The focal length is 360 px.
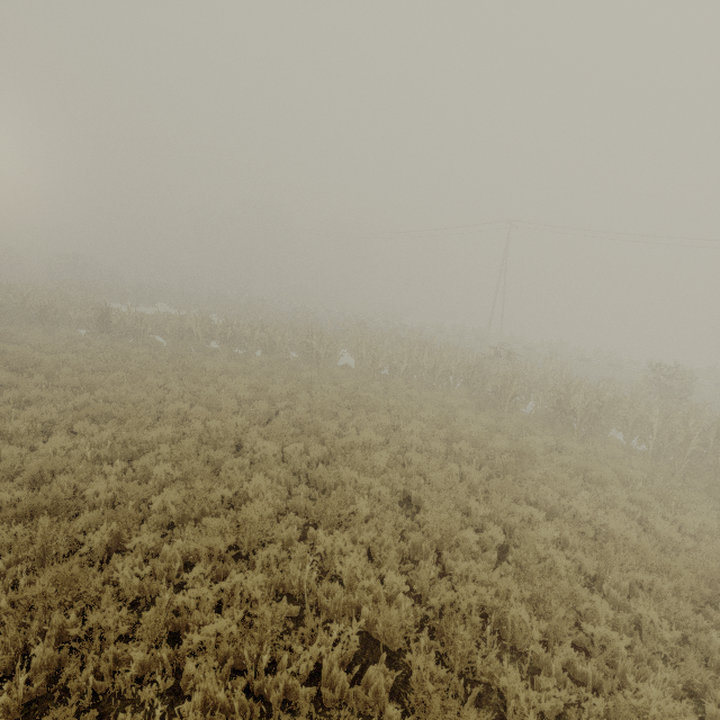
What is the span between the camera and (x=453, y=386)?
17.4 meters

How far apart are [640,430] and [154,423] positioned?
635 inches

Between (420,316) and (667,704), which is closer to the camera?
(667,704)

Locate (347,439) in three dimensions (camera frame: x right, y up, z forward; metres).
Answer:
(-0.33, -2.03, 9.20)

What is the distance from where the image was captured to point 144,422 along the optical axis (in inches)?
344

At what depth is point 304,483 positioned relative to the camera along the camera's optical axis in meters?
7.82

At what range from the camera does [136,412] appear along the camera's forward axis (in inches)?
371

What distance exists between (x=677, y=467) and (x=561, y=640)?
8.86 metres

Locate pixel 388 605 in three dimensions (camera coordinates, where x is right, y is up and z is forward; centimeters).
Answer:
(38, -326, 478)

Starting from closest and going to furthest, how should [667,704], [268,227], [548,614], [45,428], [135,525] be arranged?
[667,704]
[548,614]
[135,525]
[45,428]
[268,227]

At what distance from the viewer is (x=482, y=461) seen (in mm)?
9766

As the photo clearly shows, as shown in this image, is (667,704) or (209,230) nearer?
(667,704)

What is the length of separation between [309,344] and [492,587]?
1430cm

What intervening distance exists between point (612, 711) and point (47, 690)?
605 centimetres

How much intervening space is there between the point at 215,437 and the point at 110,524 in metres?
3.52

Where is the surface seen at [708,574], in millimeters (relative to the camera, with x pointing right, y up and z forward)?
(5784, -3560, 5980)

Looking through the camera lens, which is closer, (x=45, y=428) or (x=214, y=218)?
(x=45, y=428)

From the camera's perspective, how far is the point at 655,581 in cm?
576

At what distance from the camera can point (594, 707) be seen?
3.89 meters

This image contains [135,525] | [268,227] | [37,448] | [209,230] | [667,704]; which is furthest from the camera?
[209,230]

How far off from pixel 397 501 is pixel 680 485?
8022 millimetres

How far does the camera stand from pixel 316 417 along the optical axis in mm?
10602
